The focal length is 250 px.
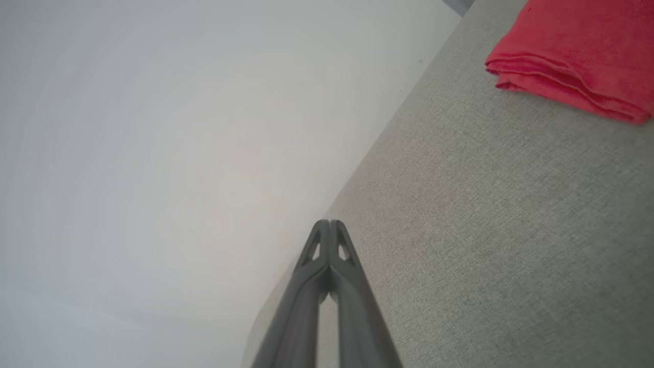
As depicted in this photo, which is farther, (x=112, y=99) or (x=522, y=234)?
(x=112, y=99)

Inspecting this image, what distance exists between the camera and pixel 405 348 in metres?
0.192

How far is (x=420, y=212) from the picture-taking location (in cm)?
23.3

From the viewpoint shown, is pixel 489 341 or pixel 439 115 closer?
pixel 489 341

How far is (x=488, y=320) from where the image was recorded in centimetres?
14.9

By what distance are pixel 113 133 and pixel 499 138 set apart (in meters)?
0.599

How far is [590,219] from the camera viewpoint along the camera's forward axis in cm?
12.2

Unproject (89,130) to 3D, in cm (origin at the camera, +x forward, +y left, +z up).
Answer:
(44.9, 43.8, 9.6)

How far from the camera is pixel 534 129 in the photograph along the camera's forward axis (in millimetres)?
167

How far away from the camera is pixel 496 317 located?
0.145 metres

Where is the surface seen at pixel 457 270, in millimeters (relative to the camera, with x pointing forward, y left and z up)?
(179, -94, -63)

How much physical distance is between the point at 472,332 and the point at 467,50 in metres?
0.281

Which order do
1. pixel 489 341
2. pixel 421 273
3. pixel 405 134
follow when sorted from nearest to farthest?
pixel 489 341
pixel 421 273
pixel 405 134

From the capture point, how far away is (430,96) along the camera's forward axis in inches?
12.18

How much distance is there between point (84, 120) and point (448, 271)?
2.017ft

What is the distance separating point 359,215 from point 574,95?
24.4 centimetres

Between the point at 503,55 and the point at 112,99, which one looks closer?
the point at 503,55

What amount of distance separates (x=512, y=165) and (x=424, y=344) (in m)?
0.142

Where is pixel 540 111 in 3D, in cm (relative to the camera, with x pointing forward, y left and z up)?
(16.7, -14.7, 4.8)

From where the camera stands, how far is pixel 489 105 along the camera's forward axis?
8.34 inches

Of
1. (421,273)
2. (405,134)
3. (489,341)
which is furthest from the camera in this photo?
(405,134)

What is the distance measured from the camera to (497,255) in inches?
6.21

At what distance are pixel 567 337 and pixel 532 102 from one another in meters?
0.149
